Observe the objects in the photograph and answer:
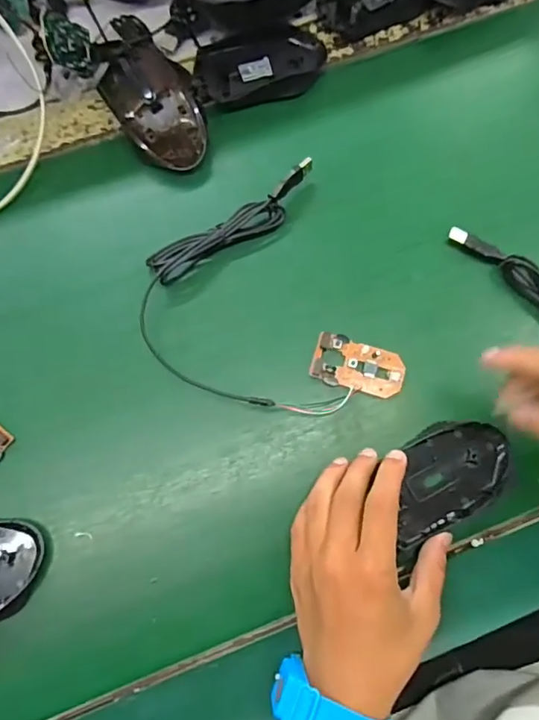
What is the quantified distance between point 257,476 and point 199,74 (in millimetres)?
340

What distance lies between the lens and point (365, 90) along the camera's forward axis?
1.843 feet

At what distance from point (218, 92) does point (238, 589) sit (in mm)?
409

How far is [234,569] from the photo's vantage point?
39.2 cm

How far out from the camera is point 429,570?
334 millimetres

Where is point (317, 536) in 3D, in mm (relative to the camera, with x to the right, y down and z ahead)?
(30, 112, 331)

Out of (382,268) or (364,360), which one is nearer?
(364,360)

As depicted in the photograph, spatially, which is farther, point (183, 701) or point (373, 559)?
point (183, 701)

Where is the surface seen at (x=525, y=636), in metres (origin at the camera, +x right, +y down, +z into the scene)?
(0.243, 0.261, 0.495)

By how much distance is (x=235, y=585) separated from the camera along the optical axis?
39.3cm

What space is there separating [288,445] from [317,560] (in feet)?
0.29

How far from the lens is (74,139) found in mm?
436

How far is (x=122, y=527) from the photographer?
0.37 meters

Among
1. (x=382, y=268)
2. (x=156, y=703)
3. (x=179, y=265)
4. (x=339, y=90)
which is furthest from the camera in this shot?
(x=339, y=90)

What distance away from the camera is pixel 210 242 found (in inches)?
16.02

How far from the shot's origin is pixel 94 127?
17.42 inches

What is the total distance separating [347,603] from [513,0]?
0.54 metres

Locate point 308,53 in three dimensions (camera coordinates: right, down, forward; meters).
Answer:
(0.035, -0.273, 0.462)

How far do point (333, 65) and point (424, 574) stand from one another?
1.382 feet

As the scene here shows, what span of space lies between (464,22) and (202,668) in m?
0.58

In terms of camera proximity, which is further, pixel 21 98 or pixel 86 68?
pixel 21 98

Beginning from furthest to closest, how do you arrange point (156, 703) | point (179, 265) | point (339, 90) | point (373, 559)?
point (339, 90) → point (179, 265) → point (156, 703) → point (373, 559)

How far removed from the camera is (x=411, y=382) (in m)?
0.45
